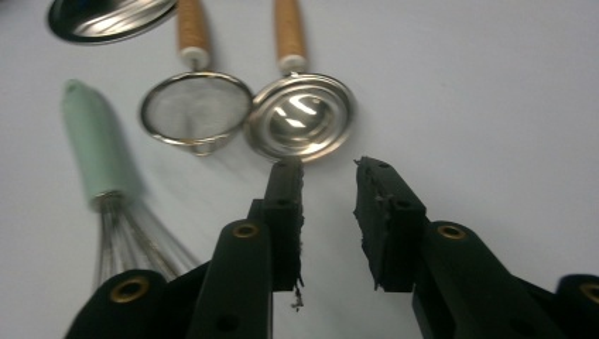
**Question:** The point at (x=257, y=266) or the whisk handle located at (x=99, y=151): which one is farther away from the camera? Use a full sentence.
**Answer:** Between the point at (x=257, y=266) and the whisk handle located at (x=99, y=151), the one lying at greater depth is the whisk handle located at (x=99, y=151).

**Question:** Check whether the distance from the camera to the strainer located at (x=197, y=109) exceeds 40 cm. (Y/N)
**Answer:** N

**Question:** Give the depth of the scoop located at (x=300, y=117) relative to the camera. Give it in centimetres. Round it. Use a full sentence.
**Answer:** In camera coordinates, the scoop located at (x=300, y=117) has a depth of 19 cm.

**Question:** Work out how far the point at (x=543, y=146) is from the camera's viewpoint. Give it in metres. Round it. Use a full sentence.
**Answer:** In this image, the depth of the point at (x=543, y=146) is roughly 0.18 m.

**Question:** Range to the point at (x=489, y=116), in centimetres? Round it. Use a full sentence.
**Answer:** From the viewpoint of this photo, the point at (x=489, y=116) is 20 cm away.

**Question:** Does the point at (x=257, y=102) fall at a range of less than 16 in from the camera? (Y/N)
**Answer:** Y

